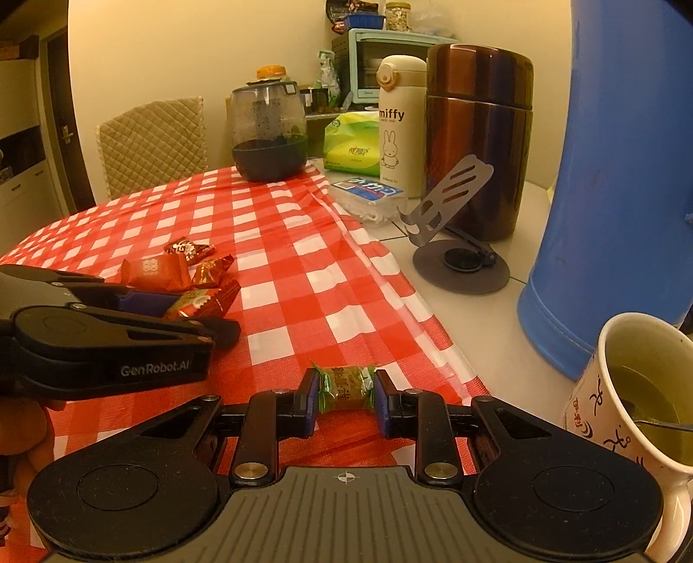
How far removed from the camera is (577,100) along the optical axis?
12.4cm

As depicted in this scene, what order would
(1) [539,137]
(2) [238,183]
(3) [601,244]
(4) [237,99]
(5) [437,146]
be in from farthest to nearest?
(1) [539,137], (2) [238,183], (4) [237,99], (5) [437,146], (3) [601,244]

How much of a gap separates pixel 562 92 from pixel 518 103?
71.4 centimetres

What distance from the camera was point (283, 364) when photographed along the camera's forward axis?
0.19 m

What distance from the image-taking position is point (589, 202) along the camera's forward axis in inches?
5.35

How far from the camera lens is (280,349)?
202 mm

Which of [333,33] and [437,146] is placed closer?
[437,146]

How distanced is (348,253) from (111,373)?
22.0 cm

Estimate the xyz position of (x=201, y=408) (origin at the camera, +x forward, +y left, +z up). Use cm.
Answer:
(8.2, 4.1, -3.1)

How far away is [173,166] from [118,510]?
124.9 centimetres

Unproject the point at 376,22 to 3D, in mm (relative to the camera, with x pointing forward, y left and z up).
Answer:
(819, -106, 966)

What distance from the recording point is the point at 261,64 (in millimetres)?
1050

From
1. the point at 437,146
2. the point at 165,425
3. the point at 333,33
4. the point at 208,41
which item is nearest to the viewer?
the point at 165,425

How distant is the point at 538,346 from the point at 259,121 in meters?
0.46

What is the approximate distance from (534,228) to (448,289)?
192 millimetres

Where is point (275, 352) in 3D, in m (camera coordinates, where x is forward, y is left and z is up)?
(0.200, 0.045, -0.034)

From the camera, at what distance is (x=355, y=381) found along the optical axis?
0.478ft

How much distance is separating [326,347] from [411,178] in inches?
11.01

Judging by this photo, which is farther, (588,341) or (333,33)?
(333,33)

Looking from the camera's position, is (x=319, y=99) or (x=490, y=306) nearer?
(x=490, y=306)

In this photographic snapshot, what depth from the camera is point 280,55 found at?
1.05 metres

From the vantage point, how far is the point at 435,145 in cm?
30.0

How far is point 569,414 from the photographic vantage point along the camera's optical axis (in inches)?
4.47
